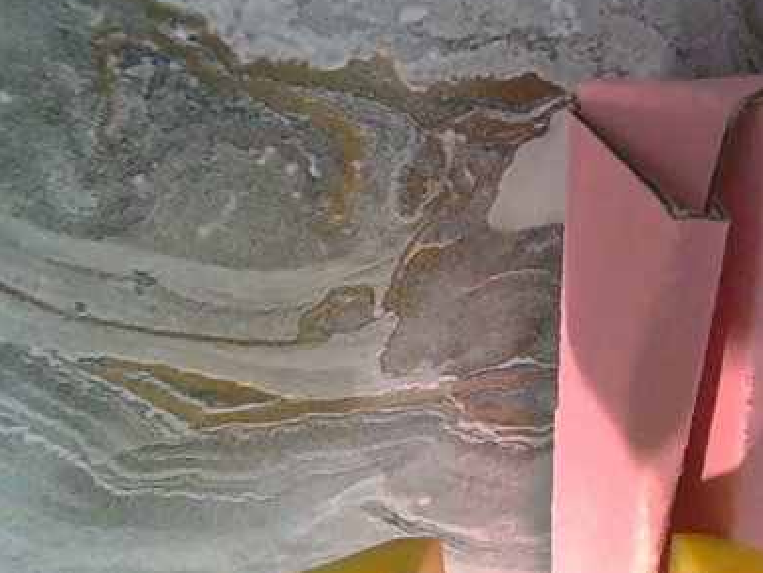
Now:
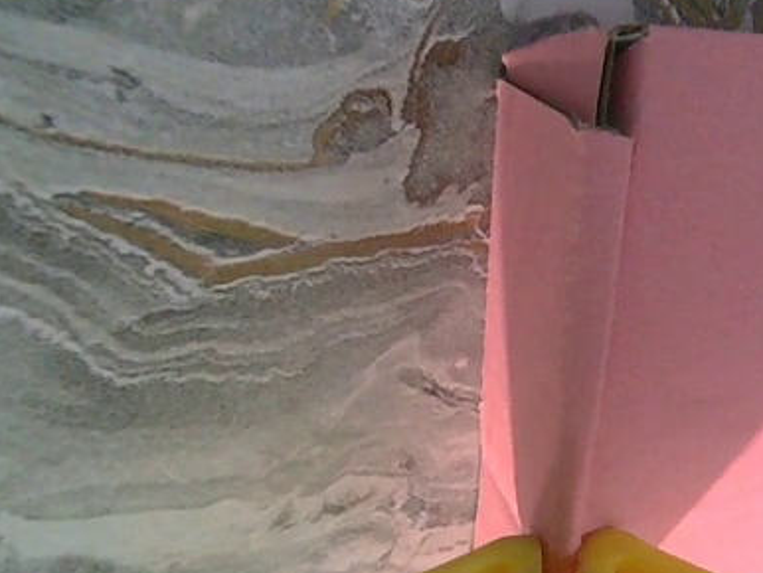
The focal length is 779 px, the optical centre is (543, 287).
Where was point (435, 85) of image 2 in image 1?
[417, 282]
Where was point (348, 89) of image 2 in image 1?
[335, 285]
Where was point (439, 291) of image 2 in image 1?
[407, 442]
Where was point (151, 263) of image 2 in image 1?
[151, 409]
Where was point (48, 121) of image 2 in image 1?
[81, 307]
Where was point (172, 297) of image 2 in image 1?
[166, 434]
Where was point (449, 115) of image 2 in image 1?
[429, 305]
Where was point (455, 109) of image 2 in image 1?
[435, 301]
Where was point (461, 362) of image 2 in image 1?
[424, 500]
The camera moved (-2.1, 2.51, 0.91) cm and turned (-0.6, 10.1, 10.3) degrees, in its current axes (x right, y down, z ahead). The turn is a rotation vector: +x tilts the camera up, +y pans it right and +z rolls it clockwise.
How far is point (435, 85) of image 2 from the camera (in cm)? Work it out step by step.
Match in image 1: (417, 282)
Lens distortion: small
Corrected for the turn = (417, 282) rotated by (0.6, -10.1, -10.3) degrees = (272, 310)
Parallax in y = 310 − 85 = 225 px
Pixels from centre = 310 − 287 = 23 px
Depth = (focal length × move down − pixels from centre × move ahead) ÷ parallax = (779 × 2.51 − 23 × 0.91) ÷ 225 = (1955.29 − 20.93) ÷ 225 = 1934.36 ÷ 225 = 8.6 cm
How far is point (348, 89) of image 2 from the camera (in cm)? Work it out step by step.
Match in image 1: (335, 285)
Lens distortion: small
Corrected for the turn = (335, 285) rotated by (0.6, -10.1, -10.3) degrees = (182, 329)
Parallax in y = 329 − 89 = 240 px
Pixels from centre = 329 − 287 = 42 px
Depth = (focal length × move down − pixels from centre × move ahead) ÷ parallax = (779 × 2.51 − 42 × 0.91) ÷ 240 = (1955.29 − 38.22) ÷ 240 = 1917.07 ÷ 240 = 8.0 cm
